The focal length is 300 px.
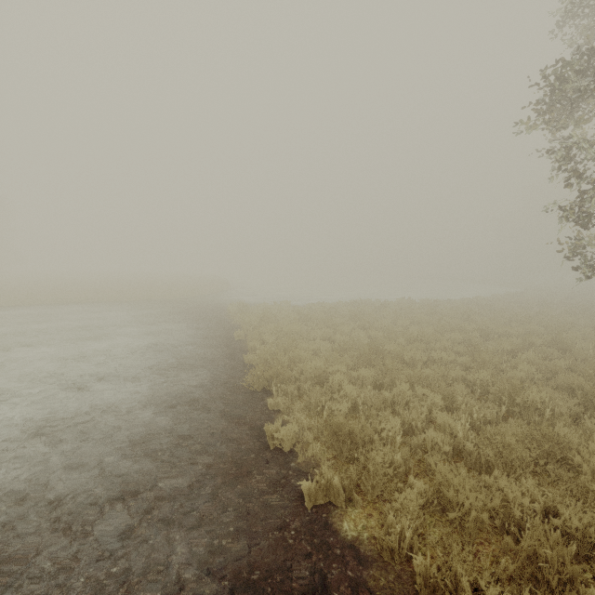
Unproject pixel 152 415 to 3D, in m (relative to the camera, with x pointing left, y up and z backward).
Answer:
(2.82, -2.28, -5.77)

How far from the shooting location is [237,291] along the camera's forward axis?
29.6 meters

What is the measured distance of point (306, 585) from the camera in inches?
108

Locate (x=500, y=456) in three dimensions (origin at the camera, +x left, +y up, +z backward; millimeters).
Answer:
(-2790, -2177, -4086)

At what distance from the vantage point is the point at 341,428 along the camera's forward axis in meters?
4.38

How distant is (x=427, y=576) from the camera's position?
267 centimetres

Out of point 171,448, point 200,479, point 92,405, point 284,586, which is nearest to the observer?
point 284,586

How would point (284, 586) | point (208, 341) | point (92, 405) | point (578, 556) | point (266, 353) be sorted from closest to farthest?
1. point (284, 586)
2. point (578, 556)
3. point (92, 405)
4. point (266, 353)
5. point (208, 341)

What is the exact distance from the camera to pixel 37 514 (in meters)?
3.51

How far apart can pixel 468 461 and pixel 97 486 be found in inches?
205

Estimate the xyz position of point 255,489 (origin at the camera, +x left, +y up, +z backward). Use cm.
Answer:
(56, -252, -390)

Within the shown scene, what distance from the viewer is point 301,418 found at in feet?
17.5

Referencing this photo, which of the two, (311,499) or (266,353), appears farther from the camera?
(266,353)

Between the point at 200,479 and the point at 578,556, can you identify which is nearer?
the point at 578,556

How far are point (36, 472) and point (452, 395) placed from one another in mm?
6981

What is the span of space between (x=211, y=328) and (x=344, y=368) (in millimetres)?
7754

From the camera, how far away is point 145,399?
6.41m

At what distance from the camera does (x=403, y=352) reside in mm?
7793

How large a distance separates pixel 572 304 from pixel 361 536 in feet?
80.9

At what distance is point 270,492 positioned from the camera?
386 centimetres

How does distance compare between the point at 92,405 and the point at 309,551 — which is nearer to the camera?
the point at 309,551

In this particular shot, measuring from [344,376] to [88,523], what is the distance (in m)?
4.92
